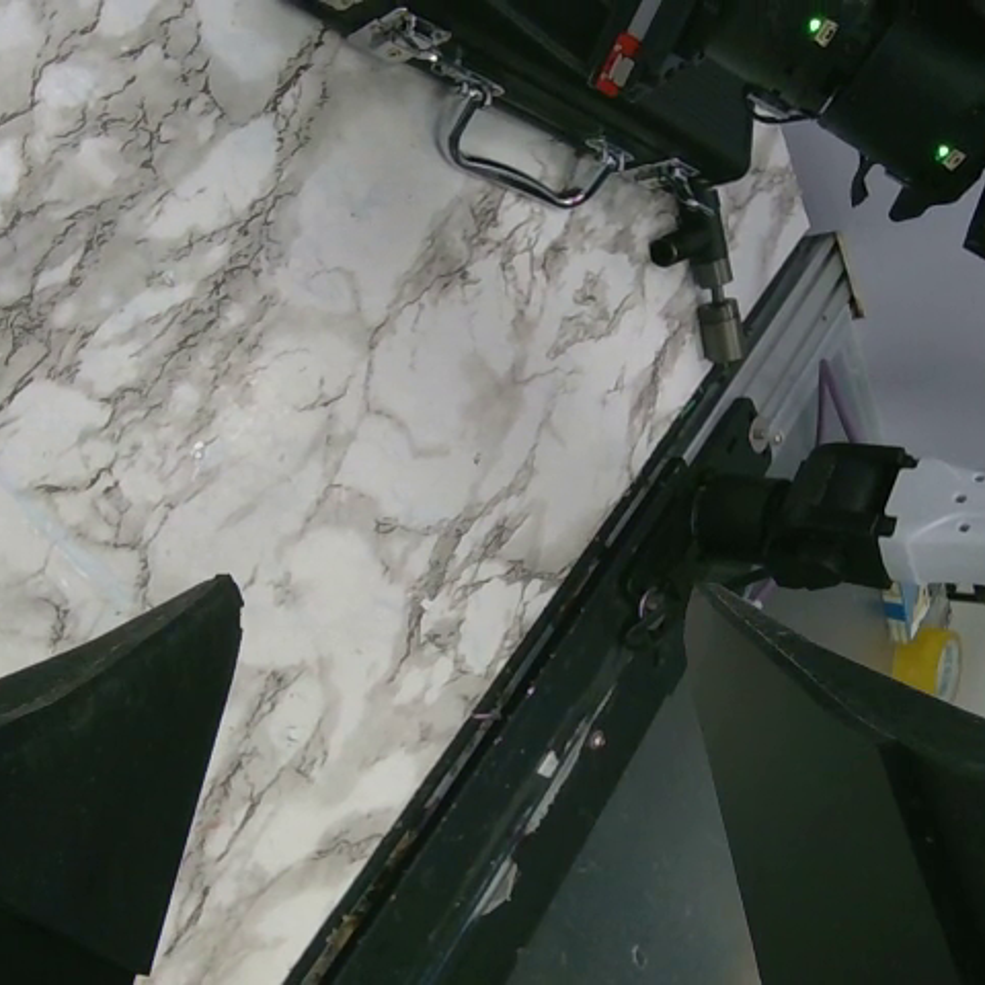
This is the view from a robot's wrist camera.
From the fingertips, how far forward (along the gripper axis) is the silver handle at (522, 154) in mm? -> Still 350 mm.
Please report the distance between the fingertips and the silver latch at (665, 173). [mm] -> Around 414 mm, I'd say.
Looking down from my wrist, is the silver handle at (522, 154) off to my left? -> No.
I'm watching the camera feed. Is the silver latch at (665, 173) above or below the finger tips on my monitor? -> In the photo, the silver latch at (665, 173) is above the finger tips.
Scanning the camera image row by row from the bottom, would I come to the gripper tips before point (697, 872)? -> No.
